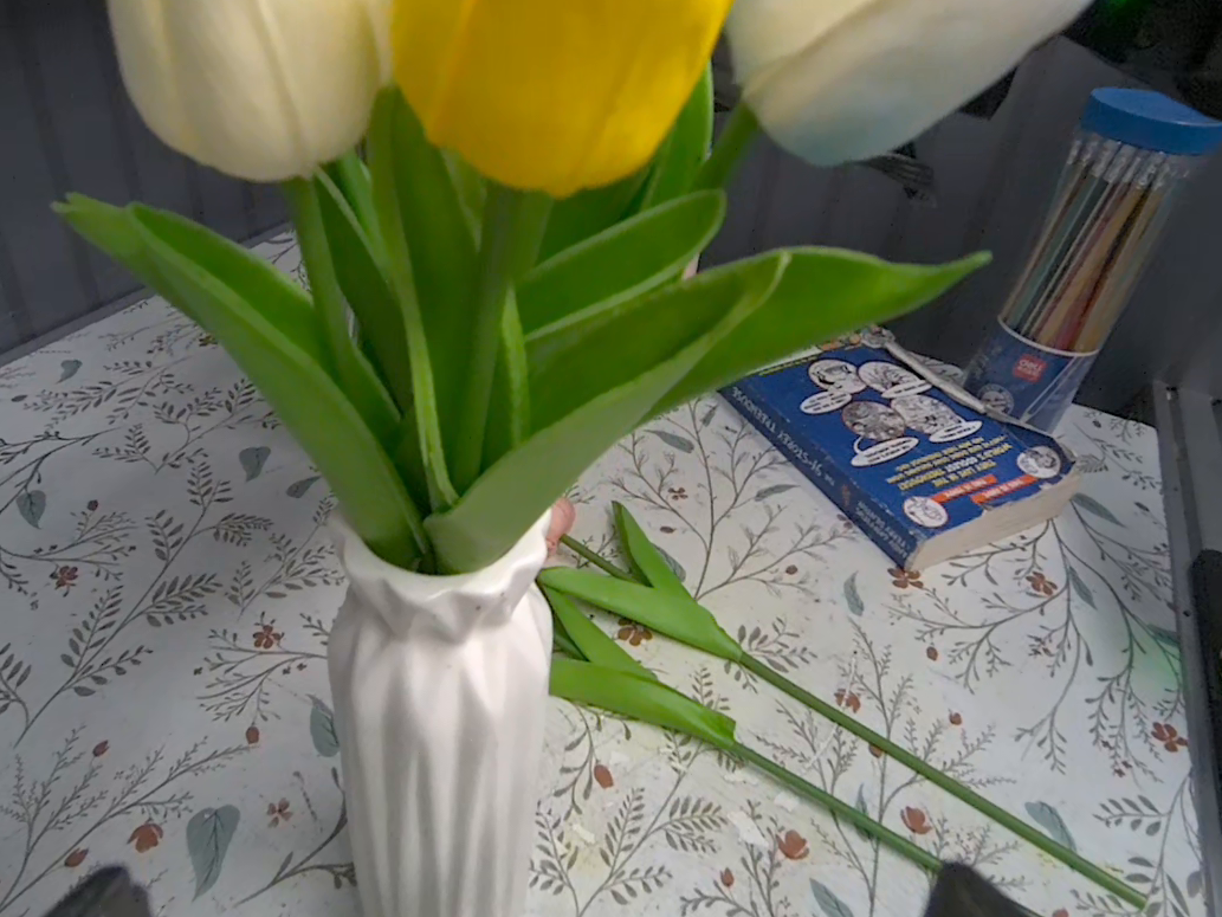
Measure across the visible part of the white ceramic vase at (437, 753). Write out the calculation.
Actual size ≈ 5.2 cm
Edge pixels: (341, 756), (540, 750)
Size in pixels = sqrt((540 - 341)^2 + (756 - 750)^2) = 199 px
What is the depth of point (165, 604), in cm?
39.1
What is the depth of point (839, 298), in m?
0.105
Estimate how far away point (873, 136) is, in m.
0.106
